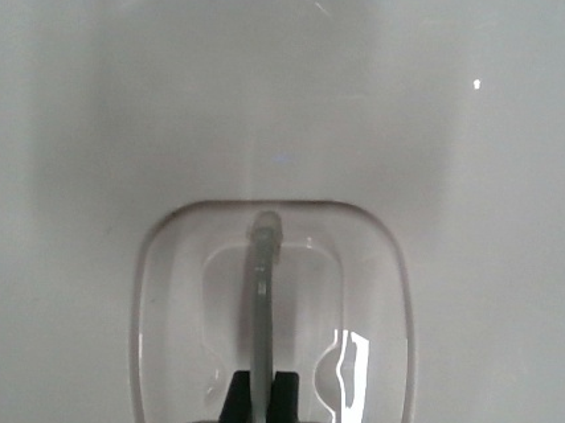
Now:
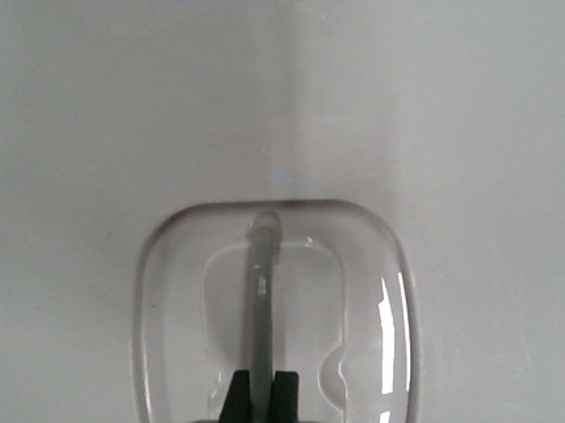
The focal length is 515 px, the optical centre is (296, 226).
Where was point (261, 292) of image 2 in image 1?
moved
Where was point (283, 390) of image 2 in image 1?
on the gripper
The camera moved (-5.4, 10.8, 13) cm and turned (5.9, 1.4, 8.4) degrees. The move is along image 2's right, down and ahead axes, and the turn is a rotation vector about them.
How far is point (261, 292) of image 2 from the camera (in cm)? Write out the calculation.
Same point in image 1: it moved, so can't triangulate
Depth by eye ≈ 17.3 cm
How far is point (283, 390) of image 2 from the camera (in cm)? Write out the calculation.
Same point in image 1: it moves with the camera, so can't triangulate
Depth by eye ≈ 14.8 cm
